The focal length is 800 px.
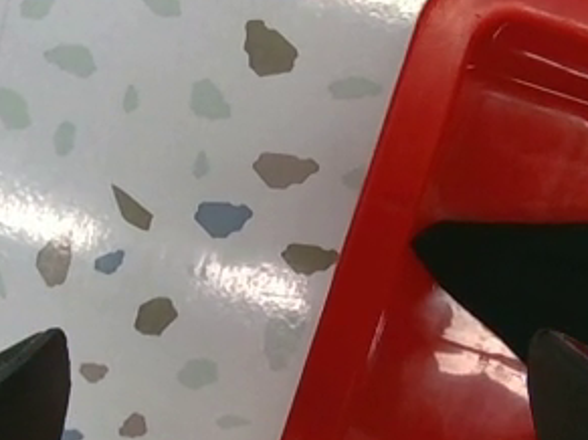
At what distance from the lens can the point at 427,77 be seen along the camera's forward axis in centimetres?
17.7

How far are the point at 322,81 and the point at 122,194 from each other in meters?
0.076

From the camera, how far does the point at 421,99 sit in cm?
17.8

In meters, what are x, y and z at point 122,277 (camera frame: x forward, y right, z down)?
(0.272, -0.059, 0.020)

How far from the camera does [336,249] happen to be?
265 mm

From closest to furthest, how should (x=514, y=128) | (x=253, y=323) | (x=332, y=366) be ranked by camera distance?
(x=332, y=366) → (x=514, y=128) → (x=253, y=323)

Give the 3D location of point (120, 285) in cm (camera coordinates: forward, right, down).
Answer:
(27.3, -6.0, 2.3)

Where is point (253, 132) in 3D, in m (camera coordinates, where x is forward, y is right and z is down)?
(0.261, -0.013, -0.028)

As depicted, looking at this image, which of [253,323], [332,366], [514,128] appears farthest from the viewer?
[253,323]

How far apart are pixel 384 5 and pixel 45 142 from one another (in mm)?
120

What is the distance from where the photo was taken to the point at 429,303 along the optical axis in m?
0.261

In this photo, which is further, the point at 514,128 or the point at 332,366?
the point at 514,128

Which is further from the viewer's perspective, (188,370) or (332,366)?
(188,370)

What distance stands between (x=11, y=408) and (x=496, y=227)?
0.170 meters

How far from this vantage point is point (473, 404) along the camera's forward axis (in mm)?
265

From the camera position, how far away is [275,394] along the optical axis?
0.274m

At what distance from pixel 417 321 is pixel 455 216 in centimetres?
3.7

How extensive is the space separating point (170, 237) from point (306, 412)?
9.8 centimetres

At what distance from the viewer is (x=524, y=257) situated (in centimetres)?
24.6

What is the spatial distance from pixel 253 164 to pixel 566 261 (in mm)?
104

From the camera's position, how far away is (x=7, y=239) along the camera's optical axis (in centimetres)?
27.3

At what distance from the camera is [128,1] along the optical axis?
25.7 centimetres

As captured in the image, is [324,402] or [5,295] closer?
[324,402]
